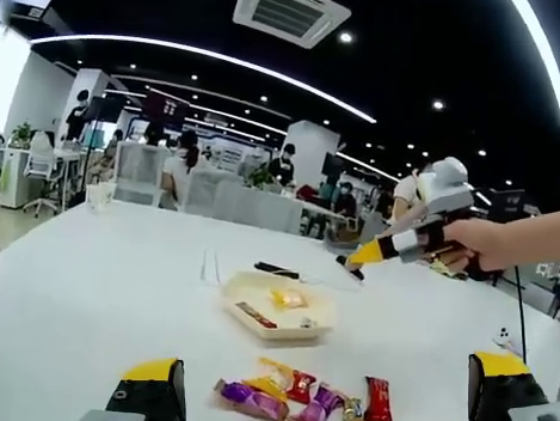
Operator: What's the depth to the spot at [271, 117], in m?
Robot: Roughly 5.820 metres
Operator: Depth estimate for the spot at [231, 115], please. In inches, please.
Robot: Roughly 233.0 inches
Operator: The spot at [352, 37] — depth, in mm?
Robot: Roughly 2420 millimetres
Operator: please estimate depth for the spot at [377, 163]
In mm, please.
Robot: Roughly 5301 millimetres
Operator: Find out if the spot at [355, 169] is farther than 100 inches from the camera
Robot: Yes
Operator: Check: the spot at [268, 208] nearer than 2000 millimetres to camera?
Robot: Yes
